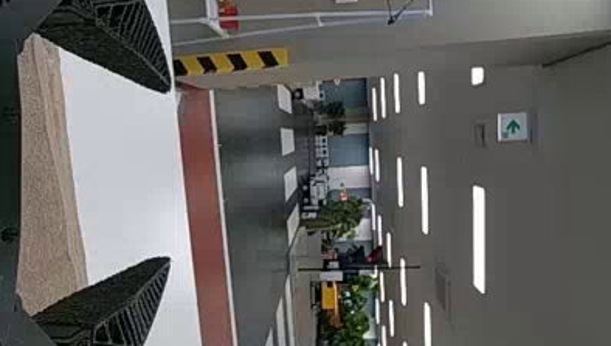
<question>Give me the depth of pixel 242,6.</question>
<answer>1.96 metres.</answer>
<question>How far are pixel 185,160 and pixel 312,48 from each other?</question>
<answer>1.25 metres.</answer>
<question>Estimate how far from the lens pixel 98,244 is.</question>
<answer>0.35 metres.</answer>
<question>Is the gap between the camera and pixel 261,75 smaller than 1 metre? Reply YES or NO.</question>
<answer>NO.</answer>
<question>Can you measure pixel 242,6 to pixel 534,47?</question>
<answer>1.77 metres.</answer>
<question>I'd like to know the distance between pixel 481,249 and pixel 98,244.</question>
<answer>4.31 metres.</answer>
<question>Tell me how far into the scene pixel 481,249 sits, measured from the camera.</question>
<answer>3.92 metres.</answer>
